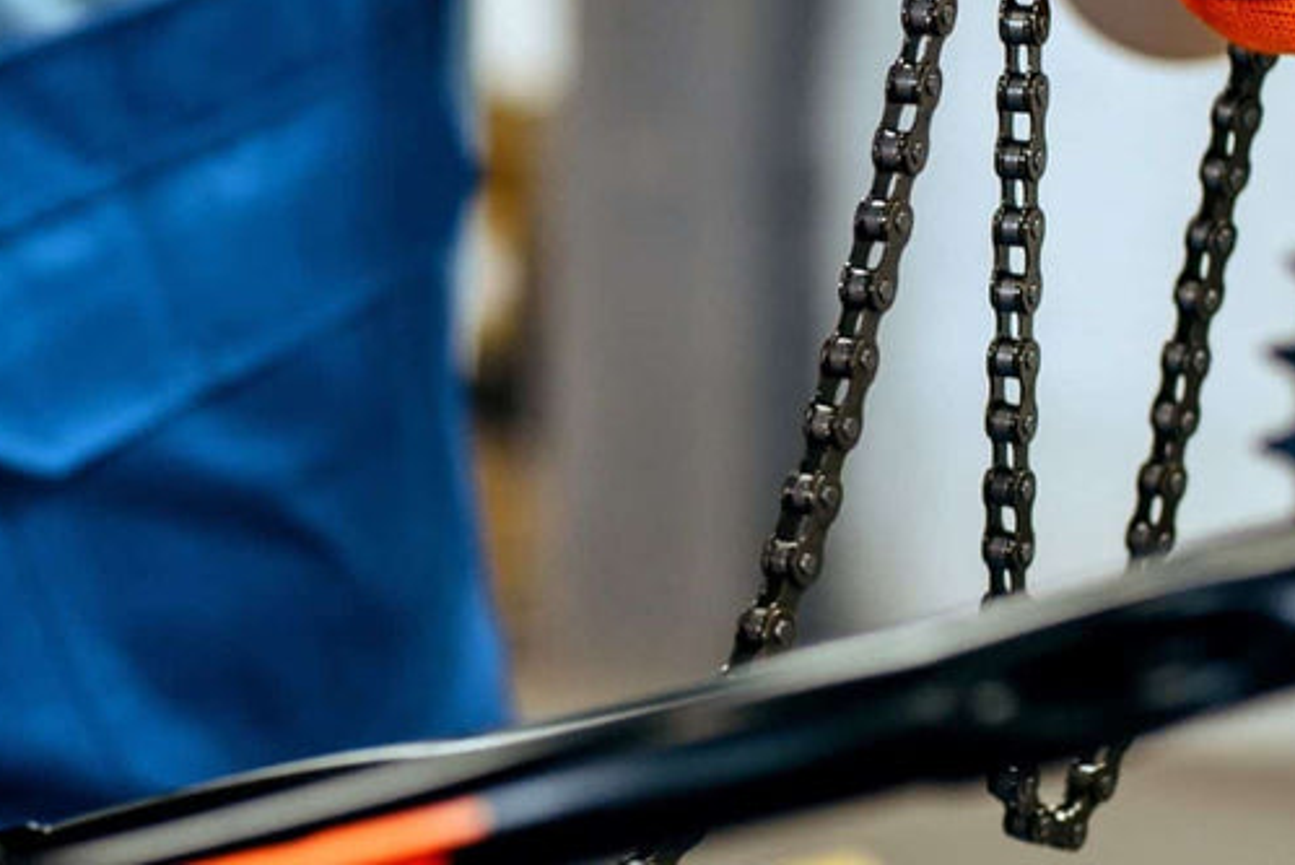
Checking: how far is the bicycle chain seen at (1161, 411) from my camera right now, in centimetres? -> The estimated depth of the bicycle chain seen at (1161, 411) from the camera is 67.7 centimetres.
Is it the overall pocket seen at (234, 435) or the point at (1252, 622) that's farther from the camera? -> Between the point at (1252, 622) and the overall pocket seen at (234, 435), the one that lies farther from the camera is the overall pocket seen at (234, 435).
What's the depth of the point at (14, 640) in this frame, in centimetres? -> The z-distance from the camera to the point at (14, 640) is 87.1 centimetres.
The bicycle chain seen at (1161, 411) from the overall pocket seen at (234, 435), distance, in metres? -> distance from the bicycle chain seen at (1161, 411) to the overall pocket seen at (234, 435) is roughly 0.326 metres
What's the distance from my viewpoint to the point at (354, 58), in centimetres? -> Measured from the camera, the point at (354, 58) is 93.0 centimetres away.
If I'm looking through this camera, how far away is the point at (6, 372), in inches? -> From where the picture was taken, the point at (6, 372) is about 33.9 inches away.
